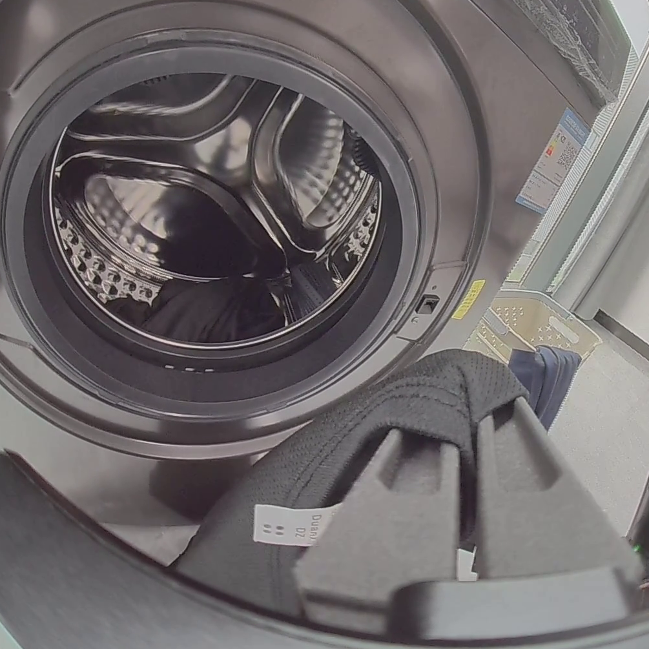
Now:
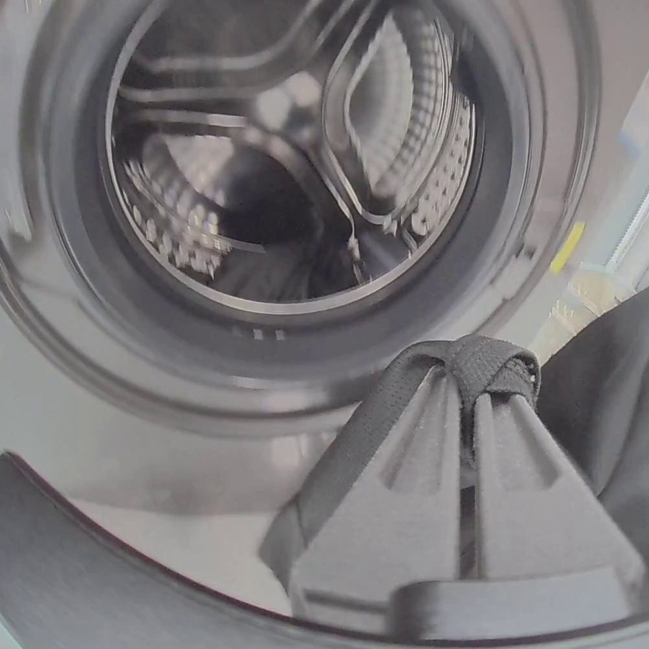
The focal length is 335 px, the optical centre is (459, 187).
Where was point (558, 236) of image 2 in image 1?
[460, 288]
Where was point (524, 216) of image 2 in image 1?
[421, 277]
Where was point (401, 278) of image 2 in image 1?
[317, 321]
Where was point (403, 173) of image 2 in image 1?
[331, 213]
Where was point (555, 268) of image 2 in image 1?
[459, 314]
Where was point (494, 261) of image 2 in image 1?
[394, 317]
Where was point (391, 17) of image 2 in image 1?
hidden
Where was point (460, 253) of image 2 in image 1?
[365, 306]
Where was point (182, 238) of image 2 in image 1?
[122, 269]
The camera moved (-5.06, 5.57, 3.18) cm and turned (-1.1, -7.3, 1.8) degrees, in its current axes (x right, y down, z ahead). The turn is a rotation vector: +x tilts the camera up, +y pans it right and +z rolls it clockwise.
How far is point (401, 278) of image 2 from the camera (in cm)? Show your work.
In image 1: (317, 321)
Lens distortion: too large to triangulate
Depth ≈ 33.2 cm
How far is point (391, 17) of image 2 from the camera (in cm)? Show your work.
In image 1: hidden, so can't triangulate
Depth ≈ 44.2 cm
